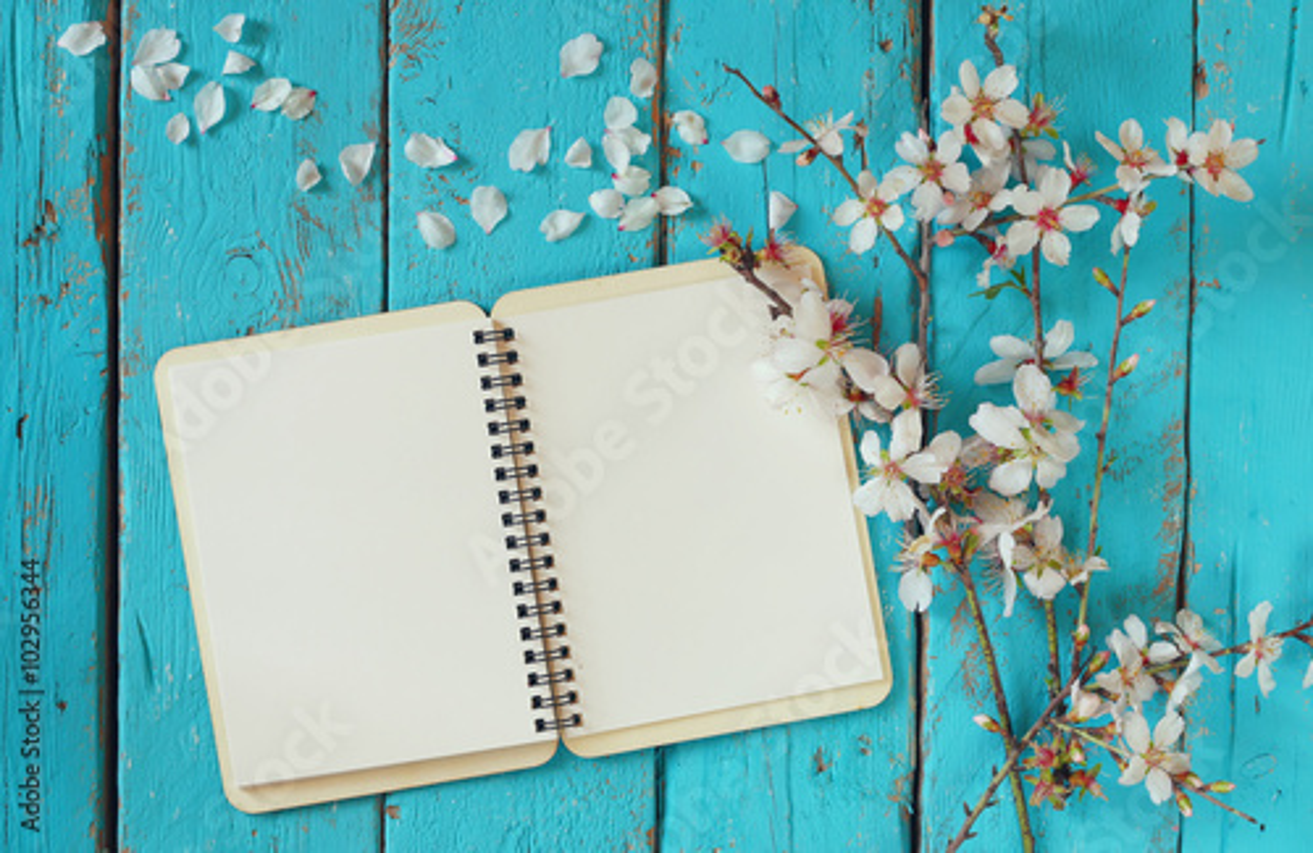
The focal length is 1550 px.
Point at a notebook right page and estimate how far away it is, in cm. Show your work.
Pixel: (689, 510)
Edges: (610, 279), (762, 720)
Span in the image = √((762 − 610)² + (720 − 279)²) = 466 px
True span ≈ 17.6 cm
Depth = focal length × true span ÷ span in the image = 1550 × 17.6 ÷ 466 = 58.5 cm
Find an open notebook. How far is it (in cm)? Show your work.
Pixel: (513, 536)
Edges: (187, 557), (854, 515)
Span in the image = √((854 − 187)² + (557 − 515)²) = 668 px
True span ≈ 25.2 cm
Depth = focal length × true span ÷ span in the image = 1550 × 25.2 ÷ 668 = 58.5 cm
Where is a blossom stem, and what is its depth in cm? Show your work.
Pixel: (1101, 447)
Edges: (1080, 641), (1127, 248)
Span in the image = √((1127 − 1080)² + (641 − 248)²) = 396 px
True span ≈ 14.9 cm
Depth = focal length × true span ÷ span in the image = 1550 × 14.9 ÷ 396 = 58.3 cm
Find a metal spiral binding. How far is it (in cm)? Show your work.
Pixel: (526, 534)
Edges: (489, 329), (558, 728)
Span in the image = √((558 − 489)² + (728 − 329)²) = 405 px
True span ≈ 15.2 cm
Depth = focal length × true span ÷ span in the image = 1550 × 15.2 ÷ 405 = 58.2 cm
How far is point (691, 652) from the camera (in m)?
0.587
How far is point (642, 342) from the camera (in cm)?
58.4
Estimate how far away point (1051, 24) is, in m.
0.597
